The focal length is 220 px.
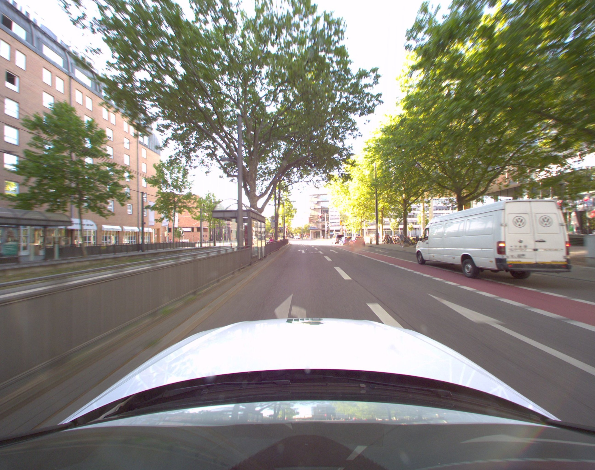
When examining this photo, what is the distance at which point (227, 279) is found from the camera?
7201 mm

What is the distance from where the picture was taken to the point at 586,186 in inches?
637

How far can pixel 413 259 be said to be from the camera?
14.6 m

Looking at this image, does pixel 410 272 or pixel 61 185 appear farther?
pixel 61 185

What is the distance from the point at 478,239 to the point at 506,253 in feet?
3.91

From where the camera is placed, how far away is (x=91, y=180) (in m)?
18.3

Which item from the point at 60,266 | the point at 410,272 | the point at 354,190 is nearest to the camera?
the point at 410,272

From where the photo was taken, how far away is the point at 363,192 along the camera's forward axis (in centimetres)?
3836

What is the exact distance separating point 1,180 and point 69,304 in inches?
1329

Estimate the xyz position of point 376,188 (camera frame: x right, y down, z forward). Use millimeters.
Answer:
(10932, -6457, 32513)

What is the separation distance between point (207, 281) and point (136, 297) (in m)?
2.44

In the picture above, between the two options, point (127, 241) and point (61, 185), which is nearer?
point (61, 185)

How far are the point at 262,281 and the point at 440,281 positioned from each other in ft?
19.6

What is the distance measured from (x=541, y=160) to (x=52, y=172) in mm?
27894

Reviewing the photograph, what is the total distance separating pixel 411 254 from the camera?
19.4 metres

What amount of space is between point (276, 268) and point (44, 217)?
14715 mm

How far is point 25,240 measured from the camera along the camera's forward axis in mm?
14865

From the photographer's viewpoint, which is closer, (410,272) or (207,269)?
(207,269)

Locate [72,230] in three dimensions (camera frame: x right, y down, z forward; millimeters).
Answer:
(-29324, -389, 28487)

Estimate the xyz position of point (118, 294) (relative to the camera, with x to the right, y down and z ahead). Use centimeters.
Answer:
(-248, 81, 301)

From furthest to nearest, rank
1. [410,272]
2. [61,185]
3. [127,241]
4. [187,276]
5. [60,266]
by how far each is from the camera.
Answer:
1. [127,241]
2. [61,185]
3. [60,266]
4. [410,272]
5. [187,276]

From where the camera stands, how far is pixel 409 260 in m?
13.8

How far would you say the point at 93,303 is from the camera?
8.60 feet
